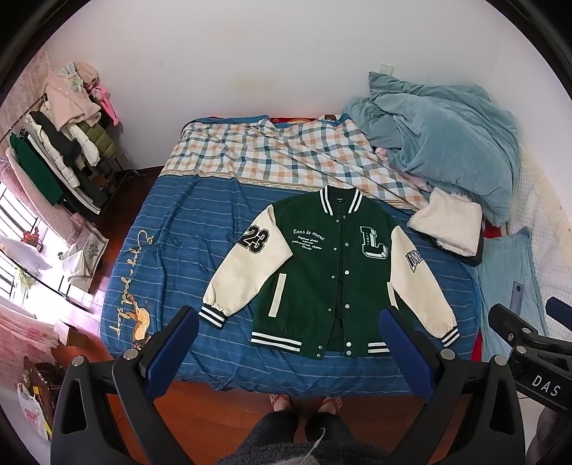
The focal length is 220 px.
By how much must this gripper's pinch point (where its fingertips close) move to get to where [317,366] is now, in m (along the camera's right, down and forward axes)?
(0.087, 0.328, 0.436)

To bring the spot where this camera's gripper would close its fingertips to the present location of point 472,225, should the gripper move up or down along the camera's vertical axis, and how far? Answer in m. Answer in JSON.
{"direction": "up", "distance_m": 0.104}

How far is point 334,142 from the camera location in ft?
3.268

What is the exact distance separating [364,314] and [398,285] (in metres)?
0.168

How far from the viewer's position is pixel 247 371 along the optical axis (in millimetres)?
561

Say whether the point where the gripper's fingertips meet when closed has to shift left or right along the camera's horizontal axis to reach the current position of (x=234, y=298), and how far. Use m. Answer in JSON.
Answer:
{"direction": "left", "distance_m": 0.173}

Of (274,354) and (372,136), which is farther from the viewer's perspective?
(372,136)

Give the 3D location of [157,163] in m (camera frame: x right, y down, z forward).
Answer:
(-1.164, -0.706, 1.621)

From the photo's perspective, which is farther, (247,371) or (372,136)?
(372,136)

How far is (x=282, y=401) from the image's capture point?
82.7 cm

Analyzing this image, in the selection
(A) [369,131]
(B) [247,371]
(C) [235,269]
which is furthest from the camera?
(A) [369,131]

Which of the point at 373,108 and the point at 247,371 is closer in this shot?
the point at 247,371

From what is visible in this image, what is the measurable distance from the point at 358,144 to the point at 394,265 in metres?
0.624

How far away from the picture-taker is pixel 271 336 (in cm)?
60.1

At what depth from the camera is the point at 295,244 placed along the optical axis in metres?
0.788

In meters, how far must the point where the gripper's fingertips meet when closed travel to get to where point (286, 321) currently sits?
0.541

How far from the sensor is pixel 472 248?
63.6 centimetres

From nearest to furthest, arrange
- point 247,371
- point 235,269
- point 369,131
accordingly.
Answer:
1. point 247,371
2. point 235,269
3. point 369,131

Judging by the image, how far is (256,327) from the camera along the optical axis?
613 millimetres

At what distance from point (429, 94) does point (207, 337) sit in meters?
1.506

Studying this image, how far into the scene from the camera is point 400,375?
0.533 m

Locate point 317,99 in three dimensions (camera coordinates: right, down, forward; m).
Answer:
(0.178, -0.871, 1.125)

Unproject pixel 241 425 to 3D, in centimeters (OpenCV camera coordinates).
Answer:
(-23.0, 90.6, 78.6)

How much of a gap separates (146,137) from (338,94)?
1489mm

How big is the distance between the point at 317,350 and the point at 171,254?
634mm

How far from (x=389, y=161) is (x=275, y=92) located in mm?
789

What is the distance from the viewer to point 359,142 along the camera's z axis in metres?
0.973
